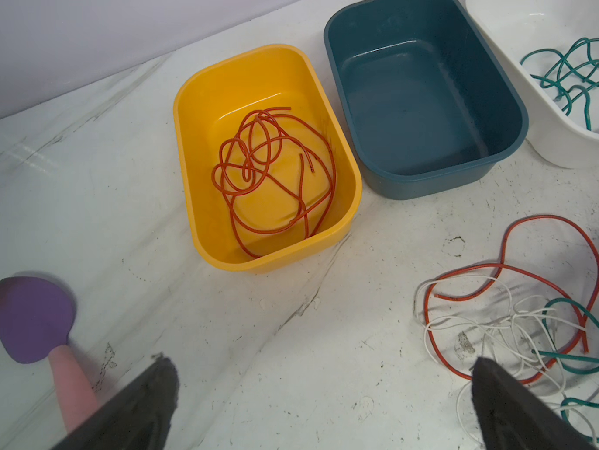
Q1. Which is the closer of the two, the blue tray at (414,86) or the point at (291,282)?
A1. point at (291,282)

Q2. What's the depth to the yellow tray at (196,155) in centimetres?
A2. 35

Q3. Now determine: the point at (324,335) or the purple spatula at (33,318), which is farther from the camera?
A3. purple spatula at (33,318)

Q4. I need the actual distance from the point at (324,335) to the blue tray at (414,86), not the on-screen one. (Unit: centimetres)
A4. 30

